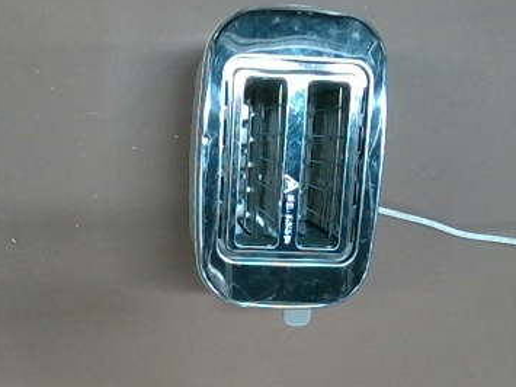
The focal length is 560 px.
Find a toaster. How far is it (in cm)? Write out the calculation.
Position in the image: (291, 89)
Endpoints: (277, 308), (296, 7)
Span in pixels = √((296 - 277)² + (308 - 7)²) = 302 px
Real span ≈ 24.7 cm
Distance = focal length · real span / span in pixels = 560 · 24.7 / 302 = 45.8 cm
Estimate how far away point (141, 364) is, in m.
0.67
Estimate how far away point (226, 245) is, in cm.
46.9
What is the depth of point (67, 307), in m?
0.66
